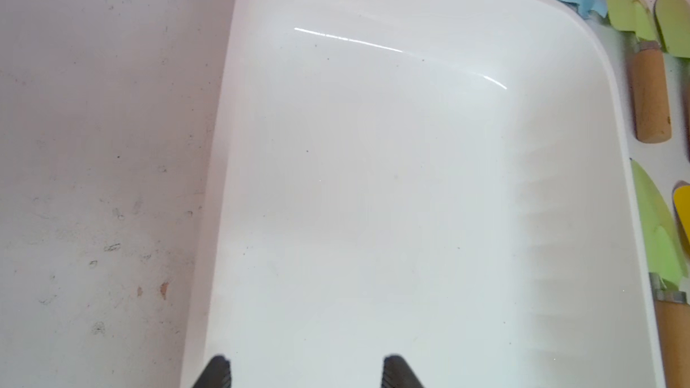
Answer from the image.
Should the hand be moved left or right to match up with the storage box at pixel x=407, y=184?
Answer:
Right
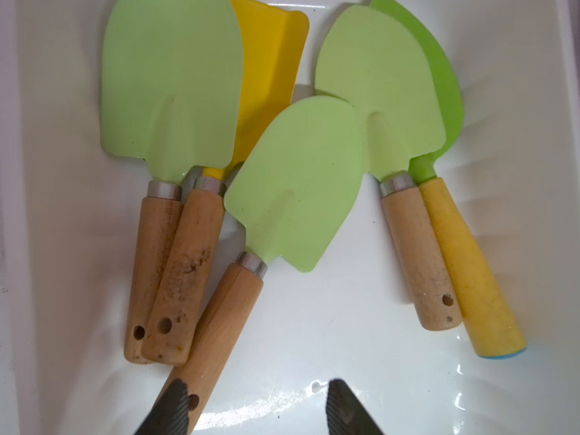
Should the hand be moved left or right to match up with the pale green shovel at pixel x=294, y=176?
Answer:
Right
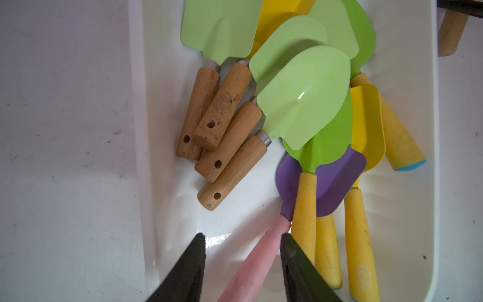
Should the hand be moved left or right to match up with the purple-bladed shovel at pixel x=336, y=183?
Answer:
Right
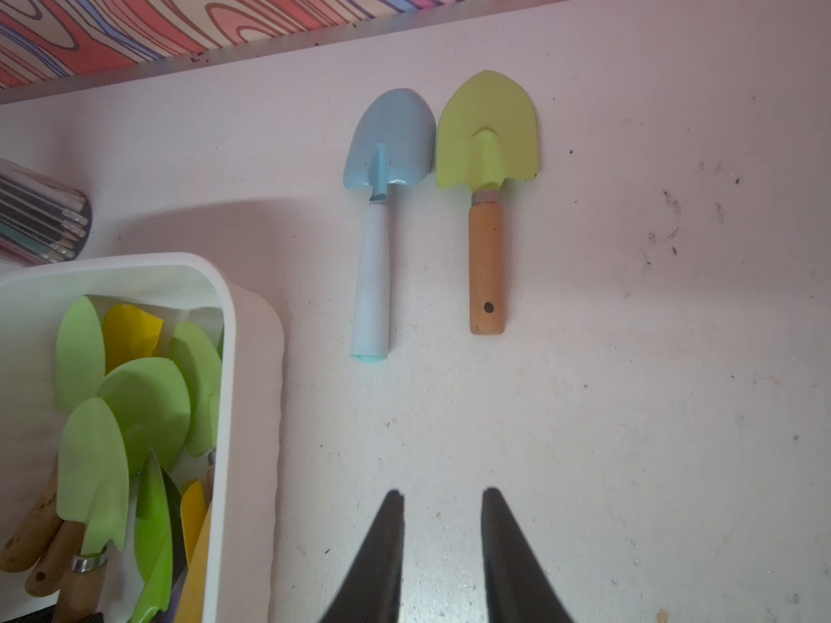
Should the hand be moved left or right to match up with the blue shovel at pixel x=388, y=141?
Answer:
Left
